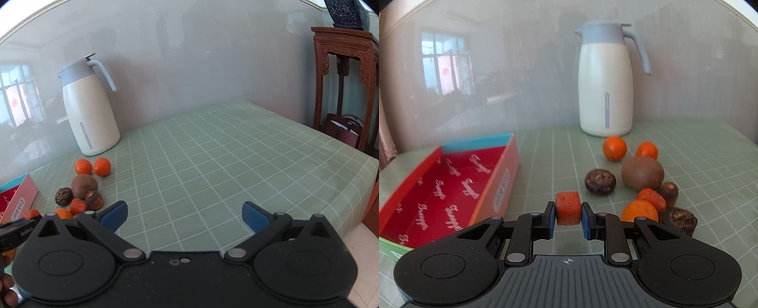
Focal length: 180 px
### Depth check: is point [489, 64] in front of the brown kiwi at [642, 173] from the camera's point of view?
no

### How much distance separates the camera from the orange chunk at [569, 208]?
123 mm

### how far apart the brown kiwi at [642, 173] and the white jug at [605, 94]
200 mm

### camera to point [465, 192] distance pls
246 mm

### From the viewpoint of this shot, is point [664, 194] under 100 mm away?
no

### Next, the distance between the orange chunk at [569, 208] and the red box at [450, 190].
242 mm

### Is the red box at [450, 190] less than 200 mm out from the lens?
no

